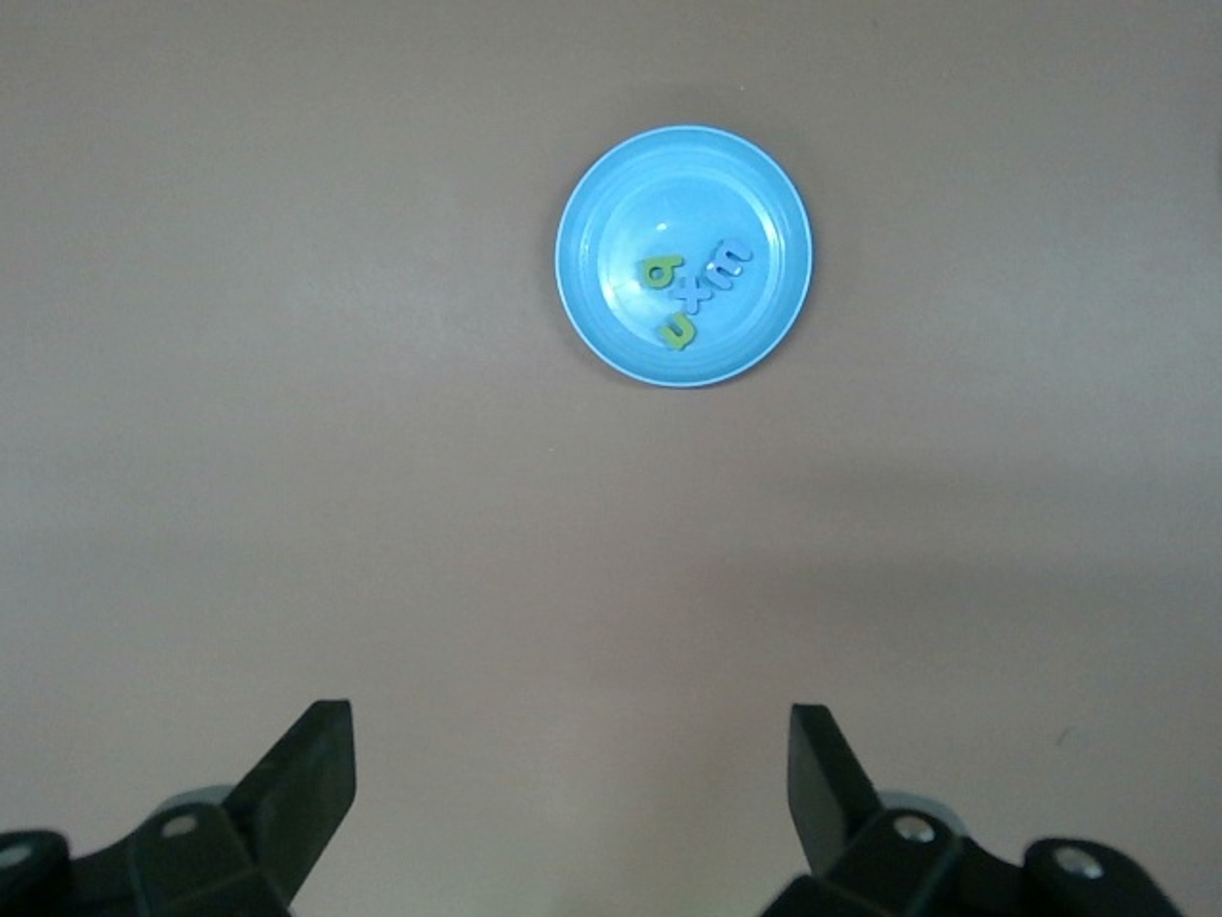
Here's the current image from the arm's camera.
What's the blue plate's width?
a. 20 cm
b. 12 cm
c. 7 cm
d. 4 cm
a
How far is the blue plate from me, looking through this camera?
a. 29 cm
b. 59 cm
b
